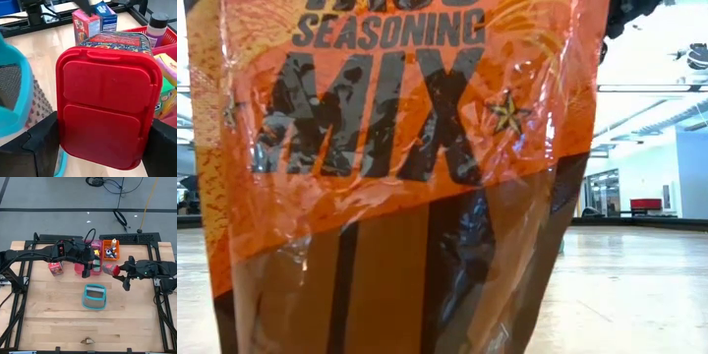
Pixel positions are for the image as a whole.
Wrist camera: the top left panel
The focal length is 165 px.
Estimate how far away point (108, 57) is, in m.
0.071
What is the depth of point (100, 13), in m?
0.424
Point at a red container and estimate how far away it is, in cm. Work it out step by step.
Pixel: (106, 106)
Opposite edges: (57, 100), (158, 100)
Size in the image = 158 - 57 = 101 px
True size ≈ 4.8 cm
Depth = focal length · true size / size in the image = 165 · 4.8 / 101 = 7.8 cm
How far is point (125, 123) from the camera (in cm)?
7.8
